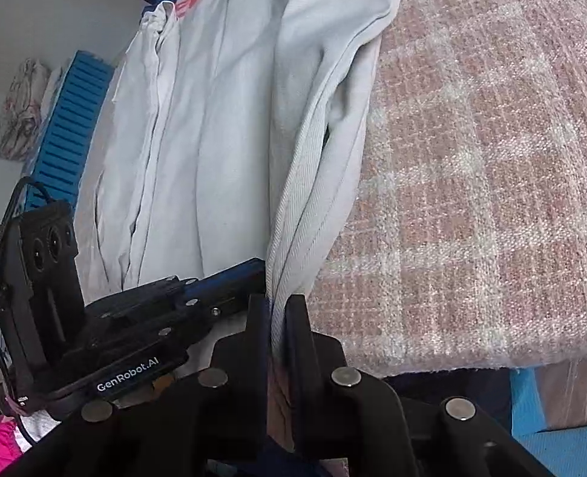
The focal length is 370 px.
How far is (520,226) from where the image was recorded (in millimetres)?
141

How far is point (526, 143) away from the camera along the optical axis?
0.473 feet

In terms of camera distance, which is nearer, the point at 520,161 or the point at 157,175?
the point at 520,161

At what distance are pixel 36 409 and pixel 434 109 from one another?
25.9 cm

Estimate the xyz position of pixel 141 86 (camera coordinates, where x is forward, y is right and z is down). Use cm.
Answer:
(41.0, -18.8, -18.8)

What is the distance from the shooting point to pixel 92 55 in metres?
1.87

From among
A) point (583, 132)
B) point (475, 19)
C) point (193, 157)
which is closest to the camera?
point (583, 132)

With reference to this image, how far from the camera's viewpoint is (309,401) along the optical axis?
3.17 inches

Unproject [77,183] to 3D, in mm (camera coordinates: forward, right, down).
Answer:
(1757, -1156, -279)

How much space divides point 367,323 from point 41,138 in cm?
216.9

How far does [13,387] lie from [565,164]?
0.28 m

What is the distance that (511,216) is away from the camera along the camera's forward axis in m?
0.14

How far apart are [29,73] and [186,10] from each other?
83.92 inches

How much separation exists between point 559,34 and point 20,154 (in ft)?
9.40

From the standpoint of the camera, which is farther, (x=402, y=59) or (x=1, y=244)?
(x=402, y=59)

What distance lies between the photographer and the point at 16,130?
184.3cm

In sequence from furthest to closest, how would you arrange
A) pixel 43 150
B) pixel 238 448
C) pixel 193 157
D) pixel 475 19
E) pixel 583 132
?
pixel 43 150
pixel 193 157
pixel 475 19
pixel 583 132
pixel 238 448

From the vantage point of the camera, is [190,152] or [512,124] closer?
[512,124]

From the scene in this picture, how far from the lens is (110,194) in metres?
0.40

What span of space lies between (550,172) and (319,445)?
0.14 metres

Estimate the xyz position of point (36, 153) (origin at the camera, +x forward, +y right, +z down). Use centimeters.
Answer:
(167.2, -141.2, -44.7)

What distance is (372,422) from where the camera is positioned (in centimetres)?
6.8

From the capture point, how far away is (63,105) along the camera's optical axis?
1727 mm
